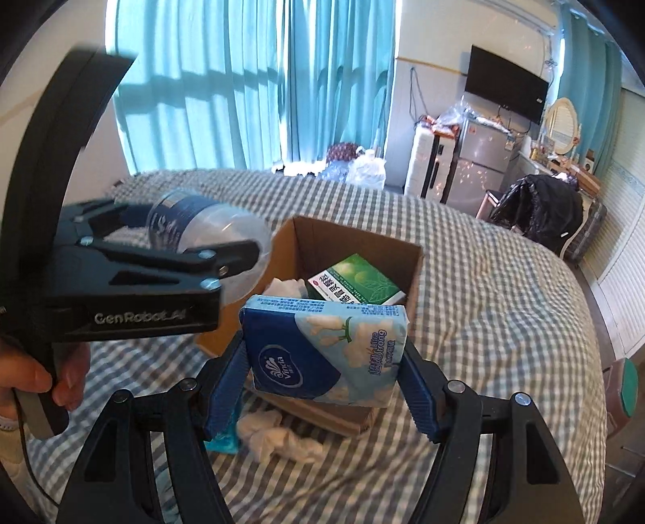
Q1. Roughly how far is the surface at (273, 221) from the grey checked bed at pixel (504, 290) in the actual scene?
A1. 477 millimeters

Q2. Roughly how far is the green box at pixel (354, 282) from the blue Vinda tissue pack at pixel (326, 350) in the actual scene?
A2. 199 millimeters

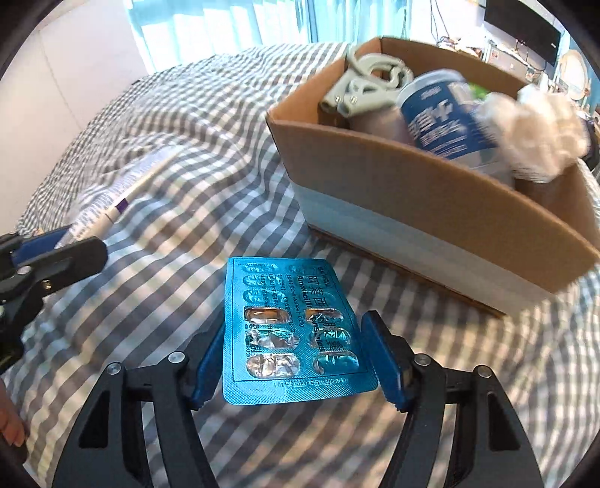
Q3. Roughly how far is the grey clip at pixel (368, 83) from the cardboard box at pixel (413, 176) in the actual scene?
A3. 106 millimeters

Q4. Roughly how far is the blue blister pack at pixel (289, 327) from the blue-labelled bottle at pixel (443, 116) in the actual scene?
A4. 146 millimeters

